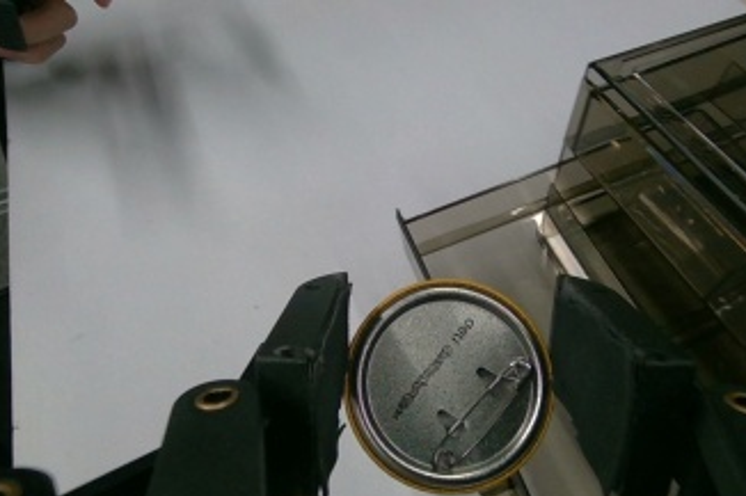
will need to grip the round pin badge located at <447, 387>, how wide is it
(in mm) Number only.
35
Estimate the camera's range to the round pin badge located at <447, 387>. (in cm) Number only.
8.6
